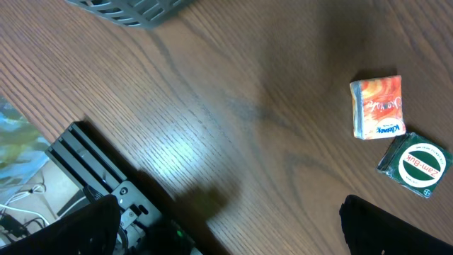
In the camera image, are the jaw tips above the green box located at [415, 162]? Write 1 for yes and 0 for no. 0
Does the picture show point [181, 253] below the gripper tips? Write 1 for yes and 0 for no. 1
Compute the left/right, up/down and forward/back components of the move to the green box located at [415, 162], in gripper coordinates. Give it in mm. right by 233 mm, down by 90 mm, forward by 165 mm
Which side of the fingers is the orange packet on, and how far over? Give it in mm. right by 177 mm
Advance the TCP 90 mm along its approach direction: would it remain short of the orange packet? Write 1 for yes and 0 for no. 1
